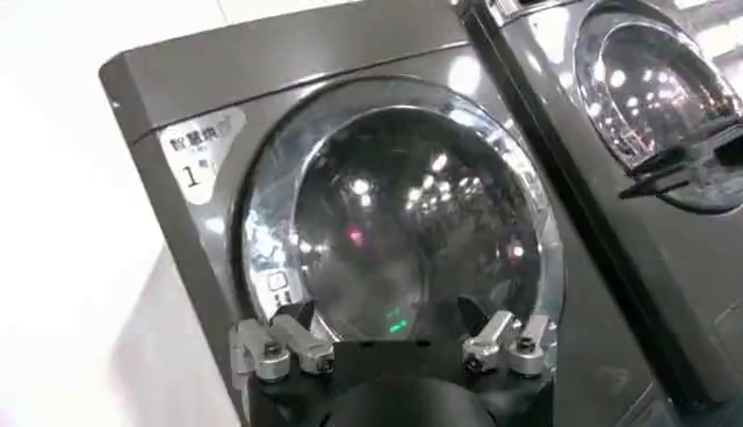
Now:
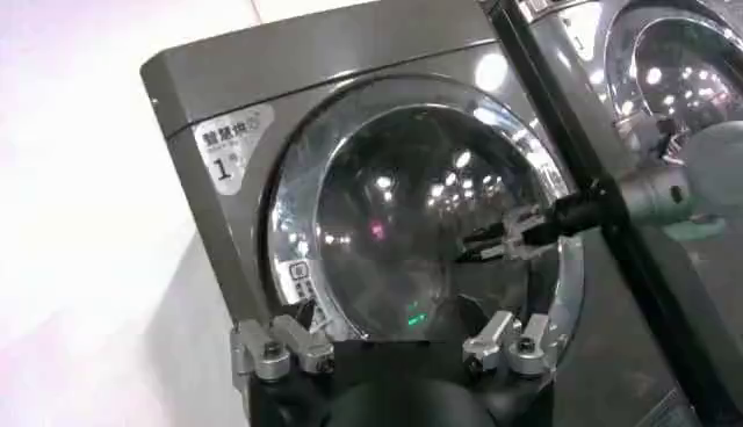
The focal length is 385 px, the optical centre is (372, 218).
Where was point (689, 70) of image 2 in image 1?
[649, 72]
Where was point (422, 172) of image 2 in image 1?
[399, 175]
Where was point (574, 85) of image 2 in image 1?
[545, 86]
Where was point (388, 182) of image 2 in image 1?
[366, 186]
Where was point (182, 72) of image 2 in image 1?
[146, 74]
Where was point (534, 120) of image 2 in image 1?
[509, 120]
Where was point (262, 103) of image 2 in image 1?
[233, 107]
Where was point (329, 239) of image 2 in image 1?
[306, 247]
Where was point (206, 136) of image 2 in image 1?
[173, 141]
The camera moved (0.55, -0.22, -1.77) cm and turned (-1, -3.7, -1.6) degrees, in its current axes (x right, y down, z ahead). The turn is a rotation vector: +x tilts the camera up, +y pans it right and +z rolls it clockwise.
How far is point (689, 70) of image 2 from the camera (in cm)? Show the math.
Same point in image 1: (649, 72)
Lens distortion: small
With the camera's turn undone = (649, 72) rotated by (1, 3.7, 1.6) degrees = (695, 65)
Disparity in x = 695 − 689 = 6 px, too small to triangulate
Estimated depth ≈ 97.0 cm
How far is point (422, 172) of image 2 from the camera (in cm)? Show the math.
Same point in image 1: (399, 175)
Lens distortion: small
With the camera's turn undone = (399, 175) rotated by (1, 3.7, 1.6) degrees = (426, 169)
Disparity in x = 426 − 422 = 4 px, too small to triangulate
Estimated depth ≈ 66.8 cm
